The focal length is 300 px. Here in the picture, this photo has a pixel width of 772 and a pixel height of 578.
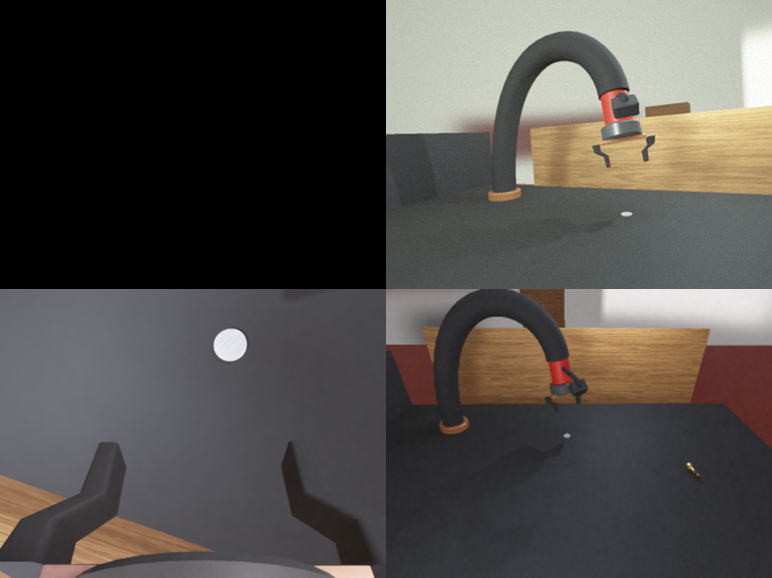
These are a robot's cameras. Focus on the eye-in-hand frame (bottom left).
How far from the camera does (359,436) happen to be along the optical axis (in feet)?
0.74

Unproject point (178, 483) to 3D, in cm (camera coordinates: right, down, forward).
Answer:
(-1.3, 4.7, 28.1)

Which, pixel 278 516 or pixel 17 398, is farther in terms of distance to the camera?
pixel 278 516

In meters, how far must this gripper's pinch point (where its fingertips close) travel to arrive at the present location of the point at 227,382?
0.10

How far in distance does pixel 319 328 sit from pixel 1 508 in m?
0.61

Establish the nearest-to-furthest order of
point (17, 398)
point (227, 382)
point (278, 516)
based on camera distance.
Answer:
1. point (227, 382)
2. point (17, 398)
3. point (278, 516)

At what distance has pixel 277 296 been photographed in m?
0.17

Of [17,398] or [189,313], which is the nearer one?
[189,313]

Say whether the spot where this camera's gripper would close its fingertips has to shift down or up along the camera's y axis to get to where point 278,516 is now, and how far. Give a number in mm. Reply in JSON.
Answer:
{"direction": "down", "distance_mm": 72}

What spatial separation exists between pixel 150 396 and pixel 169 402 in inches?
0.60

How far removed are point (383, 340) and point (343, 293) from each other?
0.131 ft

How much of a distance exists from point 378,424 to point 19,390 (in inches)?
10.80

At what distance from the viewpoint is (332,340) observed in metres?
0.18

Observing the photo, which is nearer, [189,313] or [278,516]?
[189,313]

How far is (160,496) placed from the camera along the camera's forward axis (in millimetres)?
295

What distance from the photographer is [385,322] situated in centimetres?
17.5

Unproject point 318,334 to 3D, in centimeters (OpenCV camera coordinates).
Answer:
(7.7, -6.1, 18.4)

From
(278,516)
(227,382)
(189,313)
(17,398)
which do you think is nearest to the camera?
(189,313)

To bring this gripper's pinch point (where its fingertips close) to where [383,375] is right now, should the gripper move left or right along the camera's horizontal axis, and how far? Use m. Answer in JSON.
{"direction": "right", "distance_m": 0.120}

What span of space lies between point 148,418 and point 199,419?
4.1 cm

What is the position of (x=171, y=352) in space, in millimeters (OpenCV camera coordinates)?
(-15, -55, 202)

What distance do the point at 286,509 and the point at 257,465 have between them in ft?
0.21

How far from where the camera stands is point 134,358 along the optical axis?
0.21 m

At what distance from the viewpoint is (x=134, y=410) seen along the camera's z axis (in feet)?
0.77

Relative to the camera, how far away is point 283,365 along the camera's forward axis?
0.20 m

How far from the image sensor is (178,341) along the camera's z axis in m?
0.20

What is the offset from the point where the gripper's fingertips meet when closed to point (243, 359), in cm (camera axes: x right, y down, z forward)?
(2.9, -5.8, 7.5)
